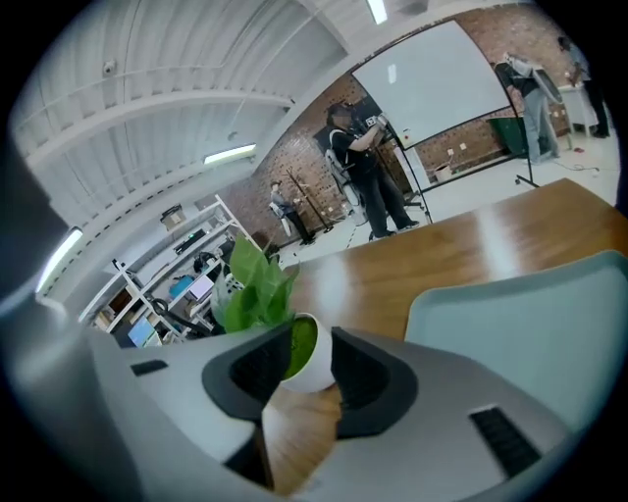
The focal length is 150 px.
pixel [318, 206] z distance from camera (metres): 3.64
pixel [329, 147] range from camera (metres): 2.02
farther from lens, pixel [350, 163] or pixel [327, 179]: pixel [327, 179]
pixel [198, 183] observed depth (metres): 2.71
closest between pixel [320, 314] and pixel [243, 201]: pixel [320, 314]
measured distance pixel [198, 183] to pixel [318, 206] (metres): 2.91
